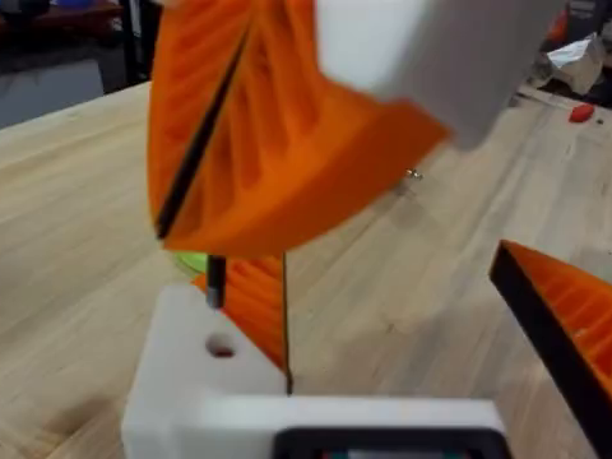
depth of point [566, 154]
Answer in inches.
Roughly 26.8 inches from the viewpoint.
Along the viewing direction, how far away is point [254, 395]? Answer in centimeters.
Roughly 10.6 centimeters from the viewpoint.
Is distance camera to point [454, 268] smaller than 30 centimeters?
no
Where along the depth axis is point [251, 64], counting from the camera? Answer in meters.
Close to 0.105 meters.
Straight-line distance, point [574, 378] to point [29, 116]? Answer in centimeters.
Roughly 166.7 centimeters in a straight line.
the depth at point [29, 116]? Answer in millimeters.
The depth is 1430 millimeters.
